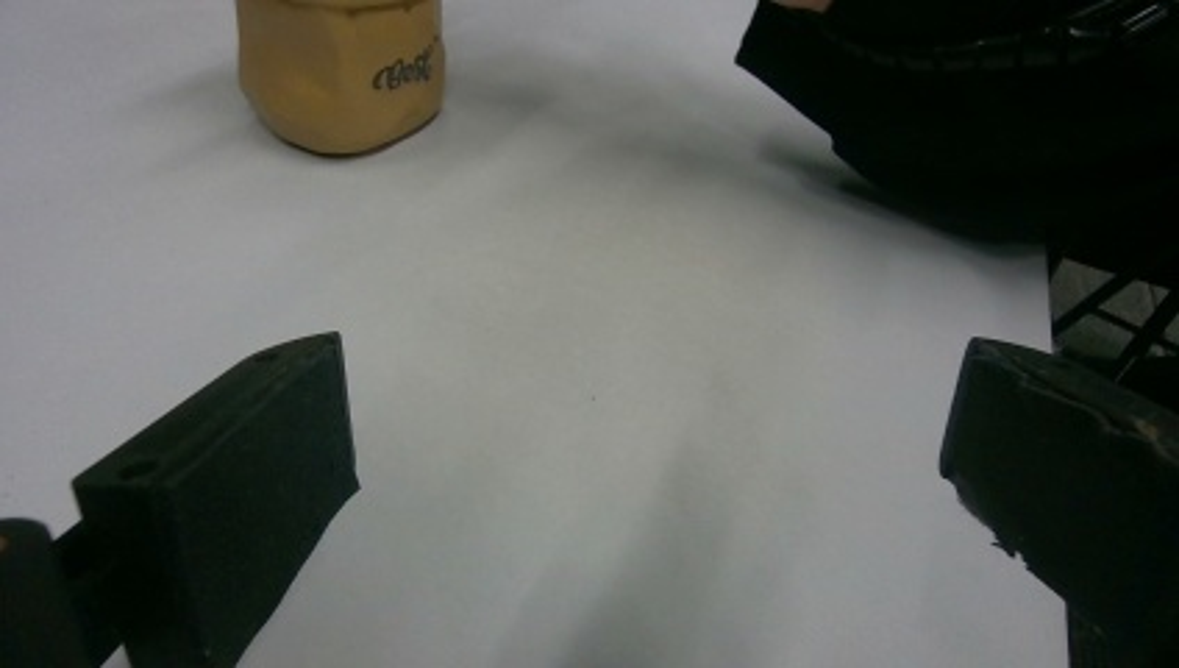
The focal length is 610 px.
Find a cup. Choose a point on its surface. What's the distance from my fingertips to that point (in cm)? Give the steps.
Where the fingertips would meet: at (640, 375), depth ≈ 11.4 cm
Cup: at (340, 70), depth ≈ 22.4 cm
Ahead = object depth − fingertip depth = 22.4 − 11.4 = 11.0 cm
Right of the fingertips ≈ -10.2 cm
Down from the fingertips ≈ -10.6 cm
Distance = √(ahead² + right² + down²) = √(11.0² + (-10.2)² + (-10.6)²) = 18.4 cm
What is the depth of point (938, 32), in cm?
24.3
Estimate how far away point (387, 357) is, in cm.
19.0
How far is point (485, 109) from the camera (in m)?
0.296
